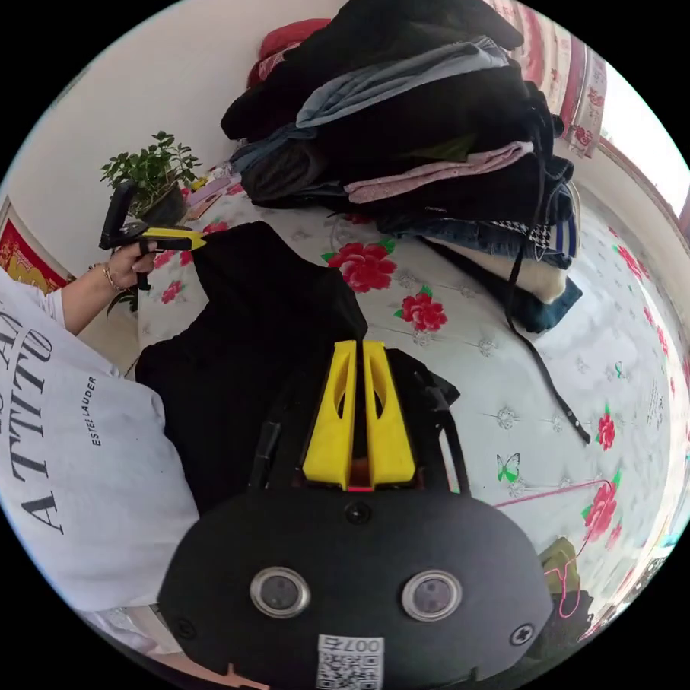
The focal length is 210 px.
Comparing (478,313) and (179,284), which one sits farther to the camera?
(179,284)

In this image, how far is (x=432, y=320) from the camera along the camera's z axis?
34.4cm

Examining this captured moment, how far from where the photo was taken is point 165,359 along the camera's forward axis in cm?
36.4

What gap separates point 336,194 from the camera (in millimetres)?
446

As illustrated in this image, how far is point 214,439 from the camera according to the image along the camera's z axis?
11.84 inches

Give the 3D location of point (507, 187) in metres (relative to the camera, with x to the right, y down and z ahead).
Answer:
(0.198, -0.197, 0.177)

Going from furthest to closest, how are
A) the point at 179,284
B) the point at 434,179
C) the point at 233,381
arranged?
1. the point at 179,284
2. the point at 233,381
3. the point at 434,179

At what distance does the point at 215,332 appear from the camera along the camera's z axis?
14.74 inches

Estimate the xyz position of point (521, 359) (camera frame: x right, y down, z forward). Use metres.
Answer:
(0.300, 0.023, 0.293)

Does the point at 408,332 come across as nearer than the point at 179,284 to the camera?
Yes

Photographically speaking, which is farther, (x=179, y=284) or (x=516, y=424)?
(x=179, y=284)

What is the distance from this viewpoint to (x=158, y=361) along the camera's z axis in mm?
361

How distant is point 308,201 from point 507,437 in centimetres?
68.1

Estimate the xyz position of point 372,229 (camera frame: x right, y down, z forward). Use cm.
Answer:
(6.1, -26.6, 45.4)

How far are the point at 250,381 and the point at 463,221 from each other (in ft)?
1.45

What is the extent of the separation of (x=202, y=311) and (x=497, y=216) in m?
0.56

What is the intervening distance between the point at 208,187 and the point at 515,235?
3.727 ft

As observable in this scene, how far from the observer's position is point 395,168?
0.26 m

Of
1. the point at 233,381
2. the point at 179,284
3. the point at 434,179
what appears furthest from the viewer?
the point at 179,284

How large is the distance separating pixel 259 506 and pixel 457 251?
0.45 metres

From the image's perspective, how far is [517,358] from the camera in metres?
0.29

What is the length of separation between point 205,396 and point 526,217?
567 mm

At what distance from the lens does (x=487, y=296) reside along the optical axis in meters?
0.35
